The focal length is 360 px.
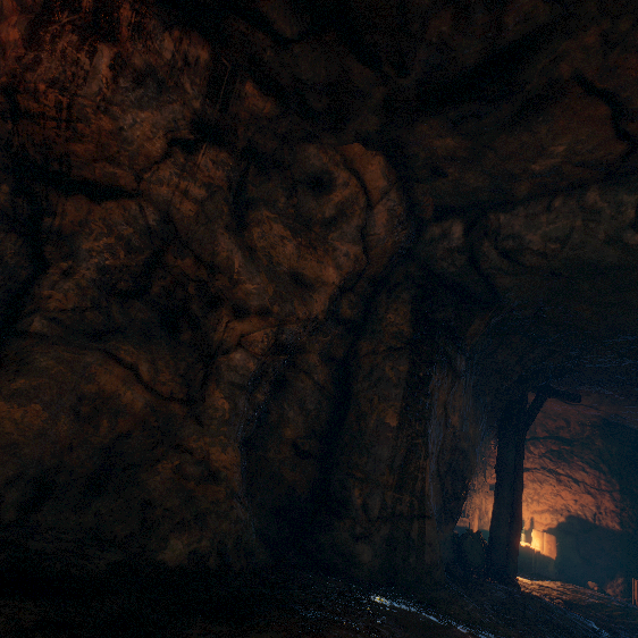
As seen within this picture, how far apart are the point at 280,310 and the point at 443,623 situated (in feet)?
11.7

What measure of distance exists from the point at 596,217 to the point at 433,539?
4.69 metres

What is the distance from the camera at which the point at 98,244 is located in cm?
420

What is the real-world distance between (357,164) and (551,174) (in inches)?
96.3

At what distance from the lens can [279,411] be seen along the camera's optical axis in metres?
5.32

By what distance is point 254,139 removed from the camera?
467 centimetres

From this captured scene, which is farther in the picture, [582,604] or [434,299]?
[582,604]

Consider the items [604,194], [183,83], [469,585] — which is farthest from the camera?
[469,585]

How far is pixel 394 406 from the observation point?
5240mm

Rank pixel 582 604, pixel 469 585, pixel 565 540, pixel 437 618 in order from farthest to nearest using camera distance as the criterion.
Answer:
pixel 565 540 > pixel 582 604 > pixel 469 585 > pixel 437 618

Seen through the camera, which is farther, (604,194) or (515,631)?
(604,194)

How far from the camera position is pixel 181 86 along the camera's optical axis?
3.88 m

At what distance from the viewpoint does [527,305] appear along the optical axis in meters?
6.31

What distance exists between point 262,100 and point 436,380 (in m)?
4.64

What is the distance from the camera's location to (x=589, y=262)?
4.99m

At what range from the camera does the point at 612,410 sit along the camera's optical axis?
9822 mm

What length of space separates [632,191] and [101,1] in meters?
6.06

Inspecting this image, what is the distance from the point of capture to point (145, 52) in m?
3.61

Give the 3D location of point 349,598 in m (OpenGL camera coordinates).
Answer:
(0.25, -2.36, -3.05)

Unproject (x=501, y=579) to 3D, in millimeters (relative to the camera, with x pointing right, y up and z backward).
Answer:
(3375, -4837, -6786)

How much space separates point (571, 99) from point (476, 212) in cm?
184

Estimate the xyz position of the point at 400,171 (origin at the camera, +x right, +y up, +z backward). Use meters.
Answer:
(1.13, 2.05, -5.13)

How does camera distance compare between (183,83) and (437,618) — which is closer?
(437,618)
